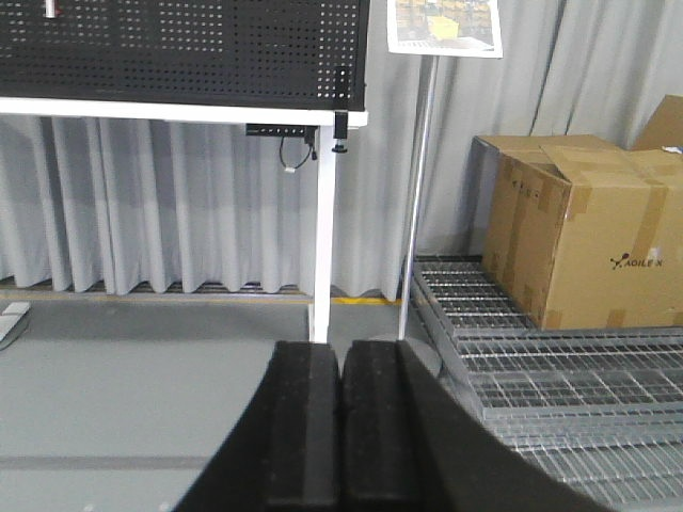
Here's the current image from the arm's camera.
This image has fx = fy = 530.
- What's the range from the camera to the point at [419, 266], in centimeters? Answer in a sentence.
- The distance between the lens and the point at [419, 266] is 202.8 centimeters.
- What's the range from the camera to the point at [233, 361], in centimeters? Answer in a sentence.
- The distance between the lens and the point at [233, 361] is 171.3 centimeters.
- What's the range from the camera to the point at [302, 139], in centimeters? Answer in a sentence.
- The distance between the lens and the point at [302, 139] is 189.4 centimeters.
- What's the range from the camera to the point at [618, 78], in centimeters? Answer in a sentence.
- The distance between the lens and the point at [618, 78] is 201.7 centimeters.
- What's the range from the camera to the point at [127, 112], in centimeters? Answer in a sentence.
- The distance between the lens and the point at [127, 112] is 111.8 centimeters.
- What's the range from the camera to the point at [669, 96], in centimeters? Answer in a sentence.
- The distance between the lens and the point at [669, 96] is 183.9 centimeters.
